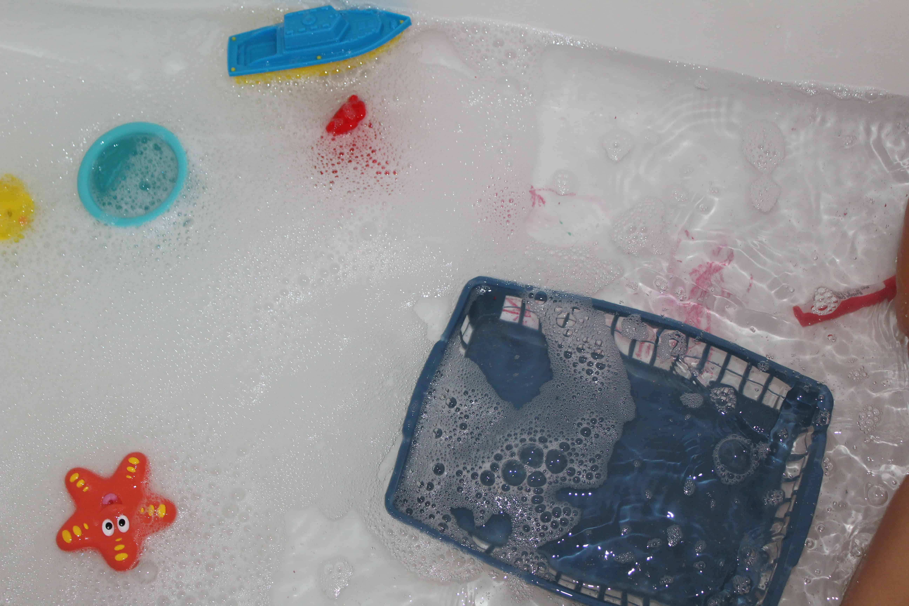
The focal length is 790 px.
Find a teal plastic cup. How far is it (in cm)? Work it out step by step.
Location: (132, 174)
Edges: (85, 209), (178, 140)
Size in the image = √((178 − 85)² + (209 − 140)²) = 116 px
True size ≈ 8.4 cm
Depth = focal length × true size ÷ size in the image = 790 × 8.4 ÷ 116 = 57.2 cm
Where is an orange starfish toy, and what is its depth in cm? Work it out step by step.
Location: (114, 512)
Edges: (63, 550), (147, 488)
Size in the image = √((147 − 63)² + (550 − 488)²) = 104 px
True size ≈ 7.0 cm
Depth = focal length × true size ÷ size in the image = 790 × 7.0 ÷ 104 = 53.2 cm
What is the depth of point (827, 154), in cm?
58.6
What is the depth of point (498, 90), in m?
0.591
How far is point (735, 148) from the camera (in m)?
0.589
